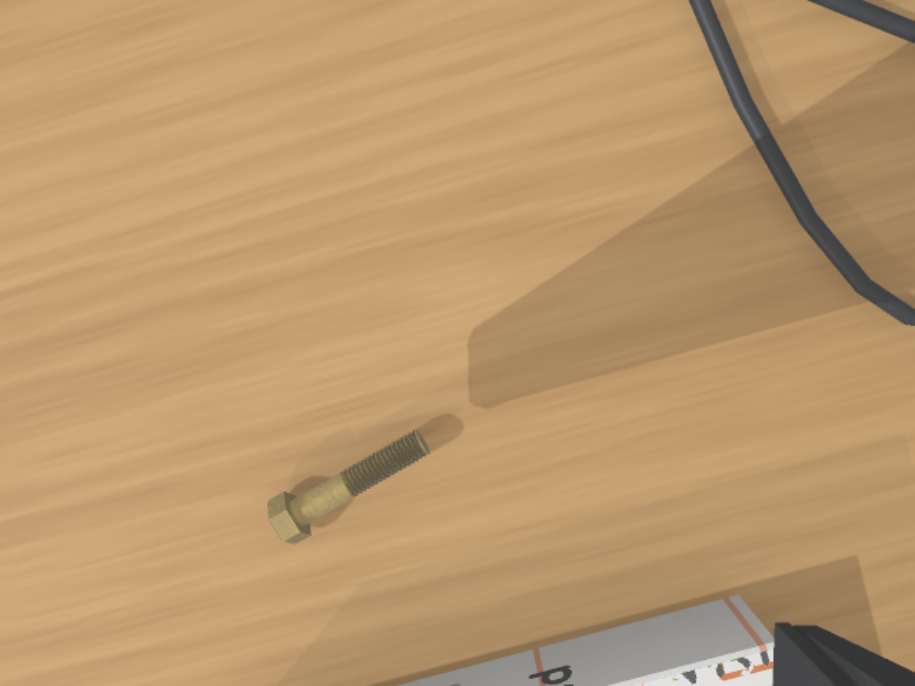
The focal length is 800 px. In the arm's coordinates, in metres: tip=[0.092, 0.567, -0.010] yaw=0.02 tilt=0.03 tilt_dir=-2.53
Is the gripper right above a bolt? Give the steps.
Bolt: pixel (340, 488)
Going straight down, the gripper lands at: (397, 512)
Error right in the picture ≈ -0.011 m
Error up in the picture ≈ 0.008 m
Picture right, in the arm's axes = (cos(yaw), sin(yaw)) = (cos(0.02), sin(0.02)) = (1.000, 0.020)
Picture up, in the arm's axes = (-sin(yaw), cos(yaw)) = (-0.020, 1.000)
Move = error right × picture right + error up × picture up = -0.011 × (1.000, 0.020) + 0.008 × (-0.020, 1.000) = (-0.011, 0.008) m
Goal = tip + move = (0.092, 0.567) + (-0.011, 0.008) = (0.081, 0.575) m
Distance to move = √((-0.011)² + 0.008²) = 0.014 m
Lined up (within 0.02 m)? 0.014 < 0.02, so yes
